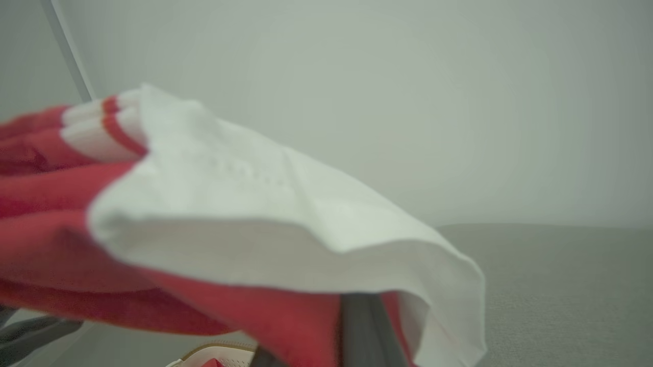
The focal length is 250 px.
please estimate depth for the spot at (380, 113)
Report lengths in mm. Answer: about 562 millimeters
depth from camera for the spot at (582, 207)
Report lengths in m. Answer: about 0.533 meters
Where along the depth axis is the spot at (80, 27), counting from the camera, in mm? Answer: about 646 millimeters
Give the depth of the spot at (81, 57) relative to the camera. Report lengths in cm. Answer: about 69.1 centimeters
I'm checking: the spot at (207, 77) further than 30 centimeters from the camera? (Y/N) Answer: Y
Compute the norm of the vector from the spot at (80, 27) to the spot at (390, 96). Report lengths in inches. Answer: about 33.3 inches
